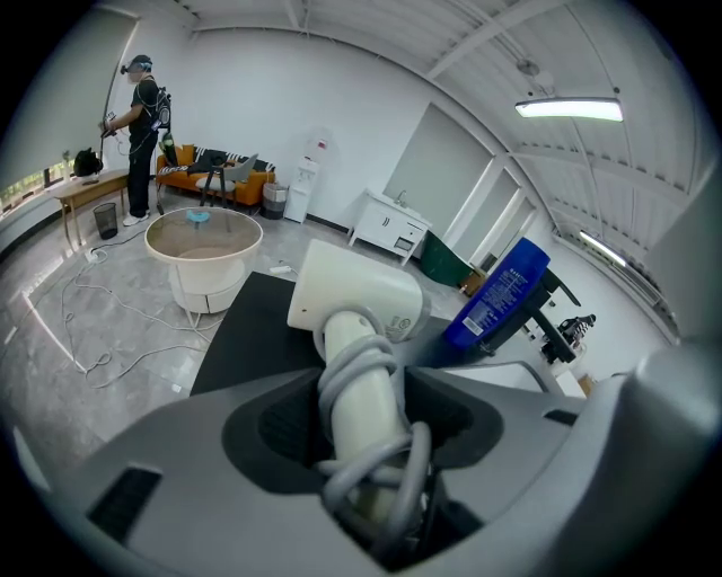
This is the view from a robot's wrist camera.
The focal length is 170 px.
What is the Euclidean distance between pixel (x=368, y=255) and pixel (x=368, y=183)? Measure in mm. About 1083 mm, straight-line.
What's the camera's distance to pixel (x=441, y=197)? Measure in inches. About 100.4 in.
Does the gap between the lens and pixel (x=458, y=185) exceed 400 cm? no
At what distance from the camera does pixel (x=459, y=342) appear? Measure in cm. The camera is 23.7 cm from pixel (x=459, y=342).
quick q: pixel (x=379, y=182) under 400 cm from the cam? yes
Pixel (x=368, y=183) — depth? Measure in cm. Depth: 226.0 cm.
